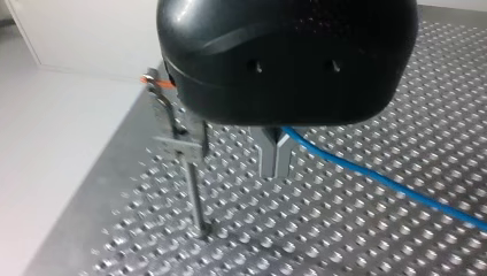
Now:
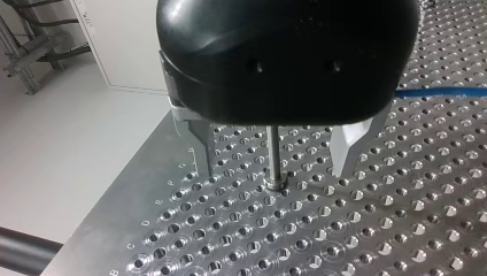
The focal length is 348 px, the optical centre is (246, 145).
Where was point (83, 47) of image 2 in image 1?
[5, 20]
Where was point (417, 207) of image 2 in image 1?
[313, 253]
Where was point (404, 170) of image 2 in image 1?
[307, 218]
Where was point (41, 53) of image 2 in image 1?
out of view
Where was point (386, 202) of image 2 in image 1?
[290, 249]
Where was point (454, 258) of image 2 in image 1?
out of view
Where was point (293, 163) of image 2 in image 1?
[217, 210]
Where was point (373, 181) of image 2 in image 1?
[282, 228]
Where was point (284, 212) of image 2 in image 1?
[206, 260]
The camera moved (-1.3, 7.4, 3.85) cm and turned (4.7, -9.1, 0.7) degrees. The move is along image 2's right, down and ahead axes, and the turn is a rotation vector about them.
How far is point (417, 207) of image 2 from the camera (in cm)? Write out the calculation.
Same point in image 1: (313, 253)
Lens distortion: small
Without the rotation = (313, 253) rotated by (-4.7, 9.1, -0.7) degrees = (377, 290)
Shift in y = 290 − 207 = 83 px
Pixels from centre = 290 − 145 = 145 px
Depth = (focal length × move down − pixels from centre × move ahead) ÷ shift = (348 × 7.4 − 145 × 3.85) ÷ 83 = (2575.2 − 558.25) ÷ 83 = 2016.95 ÷ 83 = 24.3 cm
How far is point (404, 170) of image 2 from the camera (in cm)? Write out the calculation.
Same point in image 1: (307, 218)
Lens distortion: small
Without the rotation = (307, 218) rotated by (-4.7, 9.1, -0.7) degrees = (369, 251)
Shift in y = 251 − 170 = 81 px
Pixels from centre = 251 − 145 = 106 px
Depth = (focal length × move down − pixels from centre × move ahead) ÷ shift = (348 × 7.4 − 106 × 3.85) ÷ 81 = (2575.2 − 408.1) ÷ 81 = 2167.1 ÷ 81 = 26.8 cm
